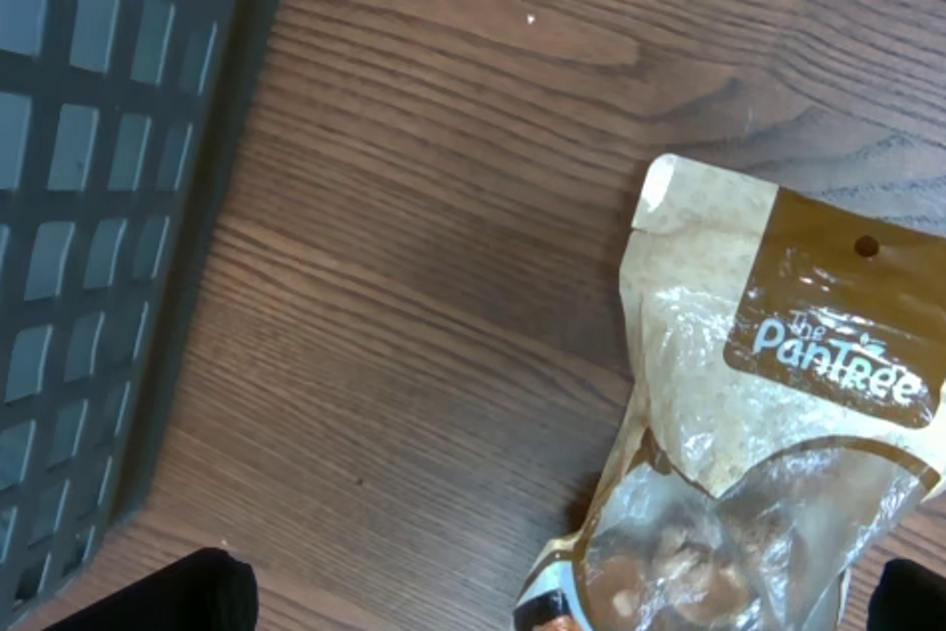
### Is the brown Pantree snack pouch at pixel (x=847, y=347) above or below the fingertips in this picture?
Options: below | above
above

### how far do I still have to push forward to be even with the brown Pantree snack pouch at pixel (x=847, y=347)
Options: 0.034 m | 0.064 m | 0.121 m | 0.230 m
0.121 m

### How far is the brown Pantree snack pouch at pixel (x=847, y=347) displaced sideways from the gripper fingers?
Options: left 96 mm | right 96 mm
right 96 mm

